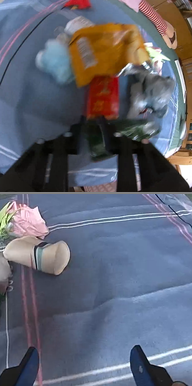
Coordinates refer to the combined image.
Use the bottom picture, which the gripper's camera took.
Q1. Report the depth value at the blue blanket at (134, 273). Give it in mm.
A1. approx. 304 mm

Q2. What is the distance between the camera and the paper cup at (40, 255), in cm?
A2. approx. 27.1 cm

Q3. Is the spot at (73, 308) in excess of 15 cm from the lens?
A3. yes

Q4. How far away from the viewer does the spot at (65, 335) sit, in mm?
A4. approx. 237 mm

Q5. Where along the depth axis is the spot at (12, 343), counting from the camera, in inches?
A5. approx. 9.0 in

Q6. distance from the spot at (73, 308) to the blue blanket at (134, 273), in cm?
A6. approx. 11.3 cm

